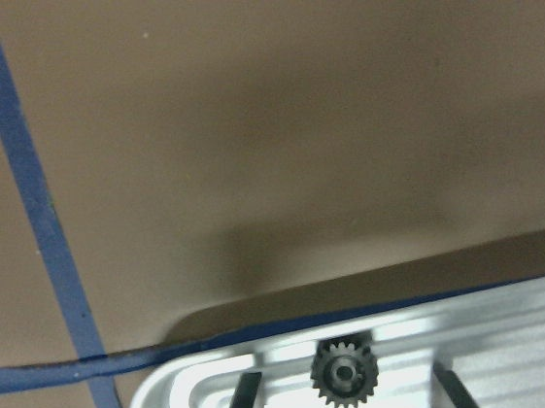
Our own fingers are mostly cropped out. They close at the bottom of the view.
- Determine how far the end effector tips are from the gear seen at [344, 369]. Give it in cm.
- around 2.1 cm
